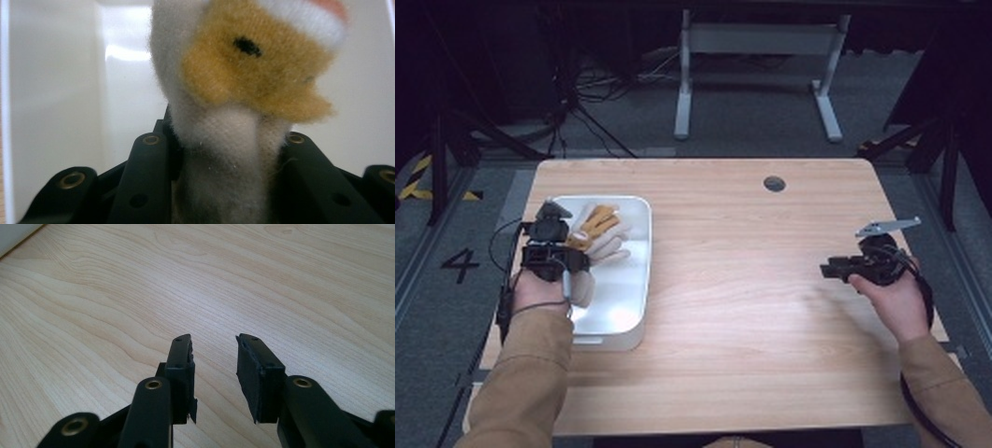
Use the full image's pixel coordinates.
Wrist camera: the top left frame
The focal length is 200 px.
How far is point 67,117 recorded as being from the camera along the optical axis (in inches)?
6.88

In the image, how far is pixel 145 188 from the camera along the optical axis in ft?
0.182

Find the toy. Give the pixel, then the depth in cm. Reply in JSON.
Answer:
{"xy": [252, 70], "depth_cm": 5.9}

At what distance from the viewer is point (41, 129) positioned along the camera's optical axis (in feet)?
0.552

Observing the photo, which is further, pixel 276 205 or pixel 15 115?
pixel 15 115

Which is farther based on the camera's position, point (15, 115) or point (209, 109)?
point (15, 115)

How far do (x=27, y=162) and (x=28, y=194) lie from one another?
25 mm

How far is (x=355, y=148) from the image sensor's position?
8.71 inches

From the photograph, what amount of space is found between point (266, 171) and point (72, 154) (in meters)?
0.169

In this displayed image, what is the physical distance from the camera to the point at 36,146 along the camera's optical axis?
0.166m

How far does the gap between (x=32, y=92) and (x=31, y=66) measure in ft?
0.073

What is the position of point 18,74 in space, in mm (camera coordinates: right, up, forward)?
(-148, 31, 166)

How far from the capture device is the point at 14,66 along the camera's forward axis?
0.542 ft

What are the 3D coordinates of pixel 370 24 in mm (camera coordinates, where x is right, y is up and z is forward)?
(208, 105, 242)

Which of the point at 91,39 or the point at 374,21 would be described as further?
the point at 374,21

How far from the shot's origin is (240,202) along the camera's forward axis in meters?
0.067

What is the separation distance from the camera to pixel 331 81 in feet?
0.738

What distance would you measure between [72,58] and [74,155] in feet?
0.281
